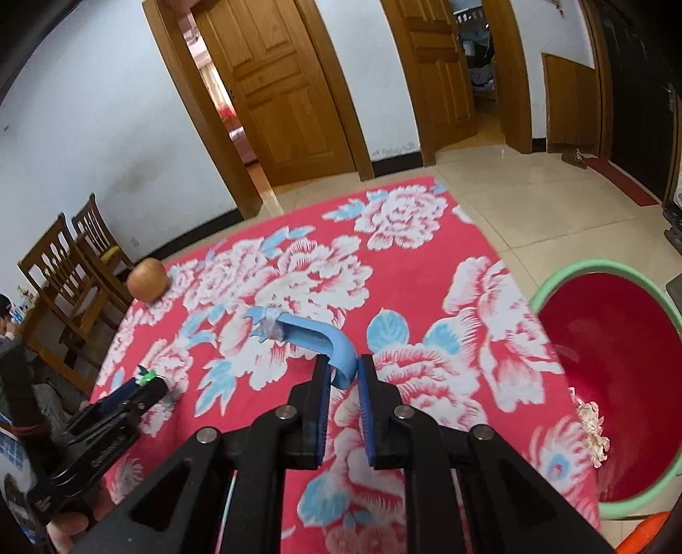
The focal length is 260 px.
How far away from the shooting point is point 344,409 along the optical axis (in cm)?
15.8

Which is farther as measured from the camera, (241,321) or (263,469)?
(241,321)

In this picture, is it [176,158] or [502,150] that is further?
[502,150]

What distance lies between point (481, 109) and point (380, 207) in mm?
3506

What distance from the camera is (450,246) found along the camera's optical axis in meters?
0.228

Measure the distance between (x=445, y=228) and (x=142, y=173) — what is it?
2.119 metres

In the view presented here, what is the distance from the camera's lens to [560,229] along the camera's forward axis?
34.68 inches

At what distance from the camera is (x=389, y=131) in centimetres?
140.9

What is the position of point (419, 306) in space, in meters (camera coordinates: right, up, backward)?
(0.059, -0.008, -0.195)

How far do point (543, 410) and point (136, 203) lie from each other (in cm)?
240.8

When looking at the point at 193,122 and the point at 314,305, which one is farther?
the point at 193,122

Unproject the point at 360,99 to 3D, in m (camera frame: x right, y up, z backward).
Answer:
(0.111, 1.185, -1.243)

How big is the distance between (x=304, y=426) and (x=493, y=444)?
0.058m

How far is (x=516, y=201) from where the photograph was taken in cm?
109.5

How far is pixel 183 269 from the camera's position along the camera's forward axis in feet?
1.234

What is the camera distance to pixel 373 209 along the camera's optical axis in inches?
12.23

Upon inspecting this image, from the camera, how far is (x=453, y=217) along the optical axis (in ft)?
0.840
